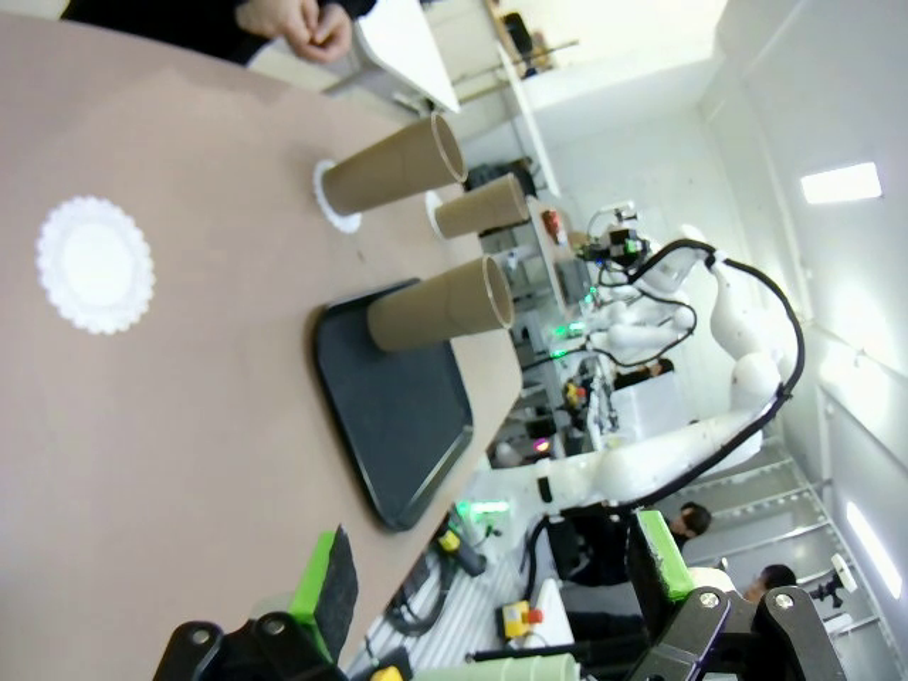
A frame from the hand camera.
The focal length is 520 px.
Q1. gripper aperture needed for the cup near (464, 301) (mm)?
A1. 73 millimetres

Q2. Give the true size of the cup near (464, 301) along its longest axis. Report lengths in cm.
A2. 17.1 centimetres

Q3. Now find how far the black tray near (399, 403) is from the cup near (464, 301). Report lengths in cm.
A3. 16.3 centimetres

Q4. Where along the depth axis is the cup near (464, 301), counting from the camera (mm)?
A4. 556 millimetres

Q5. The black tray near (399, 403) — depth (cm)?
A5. 63.5 centimetres

